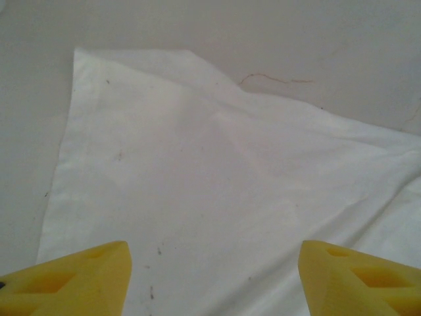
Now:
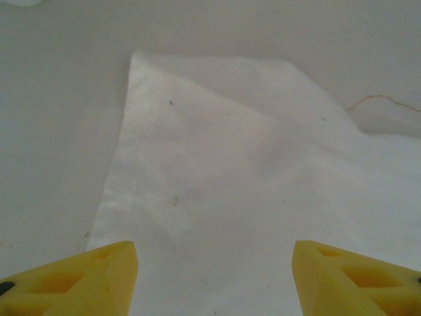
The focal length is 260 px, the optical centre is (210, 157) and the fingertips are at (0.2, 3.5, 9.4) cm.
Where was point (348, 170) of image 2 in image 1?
[243, 120]
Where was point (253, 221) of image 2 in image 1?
[182, 166]
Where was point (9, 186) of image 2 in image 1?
out of view
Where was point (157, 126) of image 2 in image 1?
[99, 101]
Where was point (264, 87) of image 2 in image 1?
[175, 66]
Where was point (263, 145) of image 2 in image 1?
[180, 107]
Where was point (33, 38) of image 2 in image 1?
out of view
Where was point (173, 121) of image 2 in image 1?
[111, 95]
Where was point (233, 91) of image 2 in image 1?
[153, 70]
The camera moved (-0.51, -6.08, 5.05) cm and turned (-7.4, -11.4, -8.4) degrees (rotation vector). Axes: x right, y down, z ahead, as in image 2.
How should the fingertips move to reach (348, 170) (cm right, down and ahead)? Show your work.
Match in image 1: (243, 120)
Lens distortion: small
Corrected for the turn = (243, 120) rotated by (7.4, 11.4, 8.4) degrees = (307, 92)
Parallax in y = 92 − 170 = -78 px
Pixels from centre = 92 − 157 = -65 px
Depth = (focal length × move down − pixels from centre × move ahead) / parallax = (260 × (-6.08) − (-65) × 5.05) / (-78) = (-1580.8 − (-328.25)) / (-78) = -1252.55 / (-78) = 16.1 cm
Right of the camera = (x − centre x) × depth / focal length = (348 − 210) × 16.1 / 260 = 8.5 cm
Down from the camera = (y − centre y) × depth / focal length = (170 − 157) × 16.1 / 260 = 0.8 cm
From the fingertips = (right, down, depth) − fingertips = (8.5, 0.8, 16.1) − (0.2, 3.5, 9.4) = (8.3, -2.7, 6.7) cm
Between the fingers? no
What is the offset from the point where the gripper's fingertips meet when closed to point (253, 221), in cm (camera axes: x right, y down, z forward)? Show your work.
Match in image 1: (182, 166)
Lens distortion: small
Corrected for the turn = (182, 166) rotated by (7.4, 11.4, 8.4) degrees = (235, 132)
Parallax in y = 132 − 221 = -89 px
Pixels from centre = 132 − 157 = -25 px
Depth = (focal length × move down − pixels from centre × move ahead) / parallax = (260 × (-6.08) − (-25) × 5.05) / (-89) = (-1580.8 − (-126.25)) / (-89) = -1454.55 / (-89) = 16.3 cm
Right of the camera = (x − centre x) × depth / focal length = (253 − 210) × 16.3 / 260 = 2.7 cm
Down from the camera = (y − centre y) × depth / focal length = (221 − 157) × 16.3 / 260 = 4.0 cm
From the fingertips = (right, down, depth) − fingertips = (2.7, 4.0, 16.3) − (0.2, 3.5, 9.4) = (2.5, 0.5, 6.9) cm
Between the fingers? no
